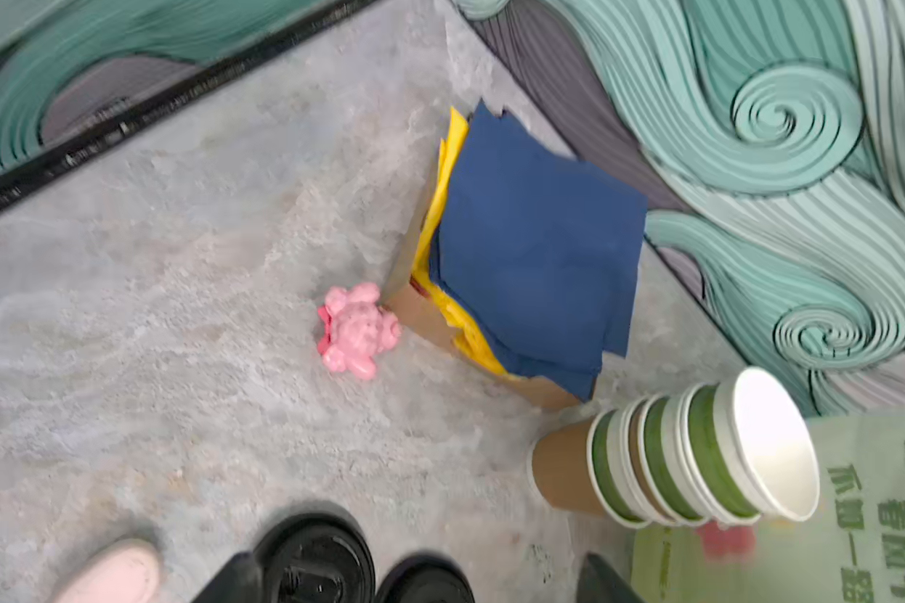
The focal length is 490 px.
Input: Which direction, right or left from the camera's perspective, does the cup travel if someone pushes it directly away from the lid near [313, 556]?
Output: right
Input: From the camera's view, which side of the gripper is the cup not on, right or left?
Output: left
Input: Placing a thin print of this photo face up on a lightbox and looking down, which side would the lid appear on: left or right?
Output: left
